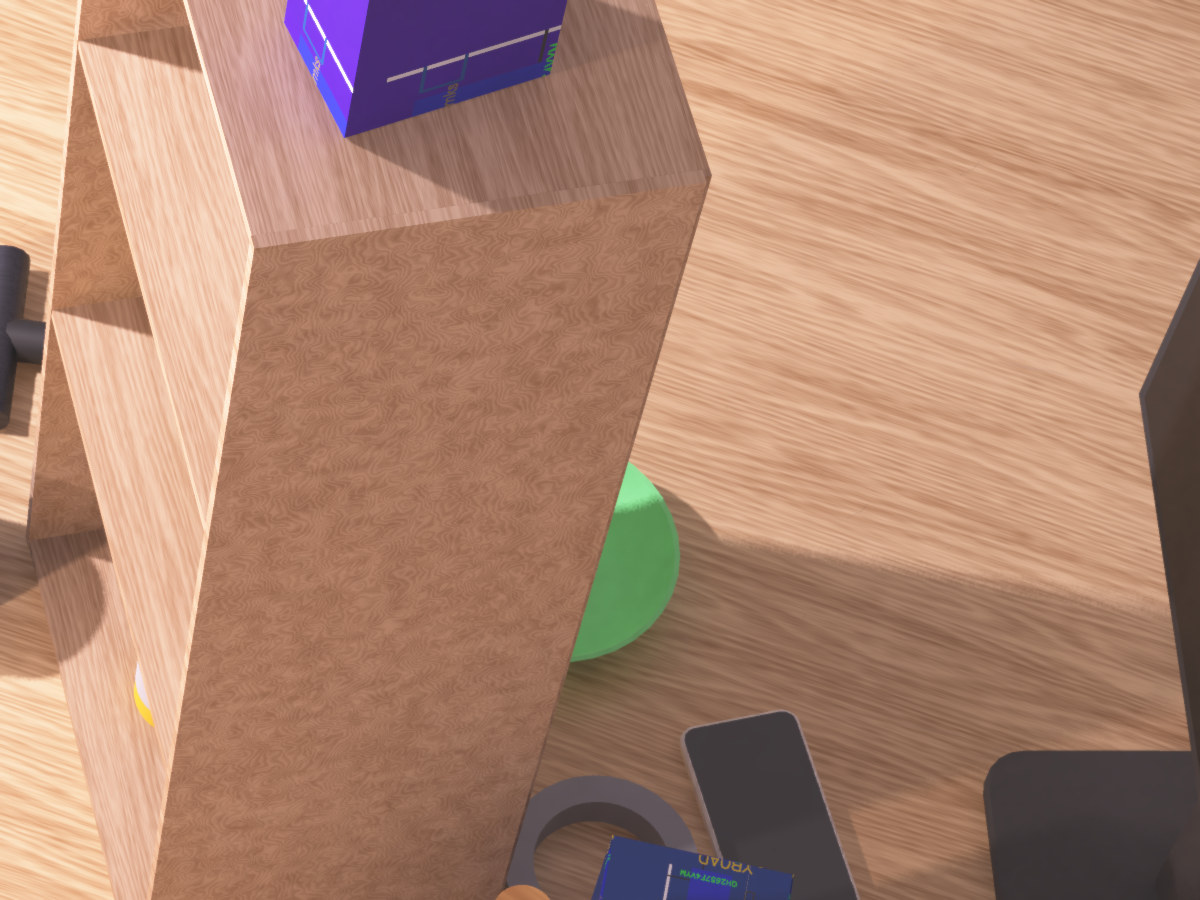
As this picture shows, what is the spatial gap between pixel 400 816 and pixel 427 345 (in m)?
0.475

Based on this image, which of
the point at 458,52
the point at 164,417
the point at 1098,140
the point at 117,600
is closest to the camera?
the point at 458,52

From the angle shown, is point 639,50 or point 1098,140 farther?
point 1098,140

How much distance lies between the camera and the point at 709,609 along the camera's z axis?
114.73 inches

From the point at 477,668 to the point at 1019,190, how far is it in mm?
716

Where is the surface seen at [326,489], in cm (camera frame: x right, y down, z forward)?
(-12.4, 1.8, 231.2)

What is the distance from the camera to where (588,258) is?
219.5 cm

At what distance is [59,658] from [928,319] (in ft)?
1.874

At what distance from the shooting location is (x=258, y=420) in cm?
224.1

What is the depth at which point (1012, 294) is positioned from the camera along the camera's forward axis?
3056mm

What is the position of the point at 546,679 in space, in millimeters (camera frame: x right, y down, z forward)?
(-27, 114, 2541)

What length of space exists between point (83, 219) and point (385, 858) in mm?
373

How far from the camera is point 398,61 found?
6.947ft

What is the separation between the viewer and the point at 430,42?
211.6 centimetres

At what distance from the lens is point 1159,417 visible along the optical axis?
281.8 cm

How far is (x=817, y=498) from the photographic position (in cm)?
296.3

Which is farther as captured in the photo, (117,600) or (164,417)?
(117,600)

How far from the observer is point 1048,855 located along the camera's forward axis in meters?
2.853

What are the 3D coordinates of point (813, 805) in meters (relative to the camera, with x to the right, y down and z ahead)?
(0.119, 0.199, 2.849)

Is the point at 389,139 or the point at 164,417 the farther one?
the point at 164,417

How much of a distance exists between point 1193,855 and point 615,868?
350mm

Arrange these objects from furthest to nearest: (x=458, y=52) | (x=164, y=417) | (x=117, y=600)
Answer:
(x=117, y=600), (x=164, y=417), (x=458, y=52)

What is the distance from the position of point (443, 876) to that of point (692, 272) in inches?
18.88
